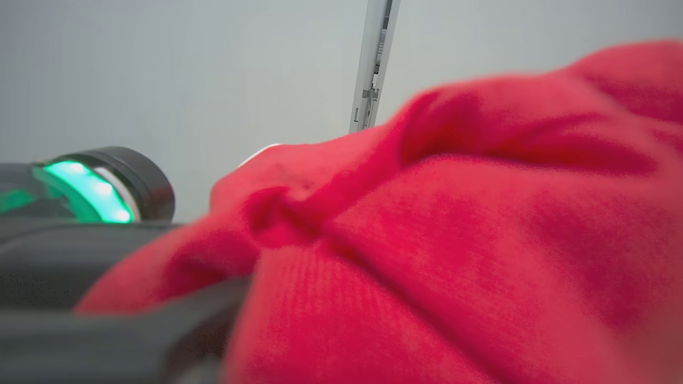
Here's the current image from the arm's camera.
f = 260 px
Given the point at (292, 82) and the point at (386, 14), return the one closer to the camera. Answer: The point at (292, 82).
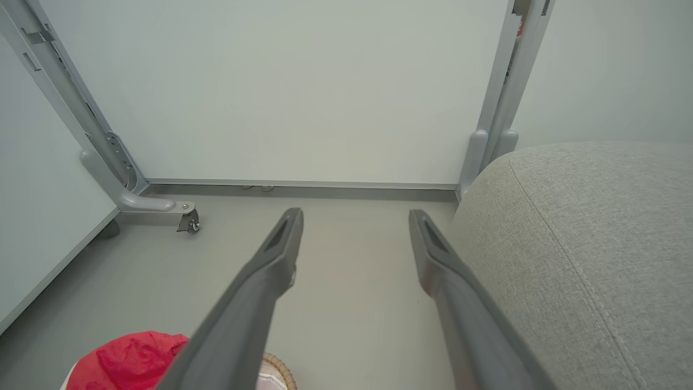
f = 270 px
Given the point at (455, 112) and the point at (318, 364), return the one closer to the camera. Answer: The point at (318, 364).
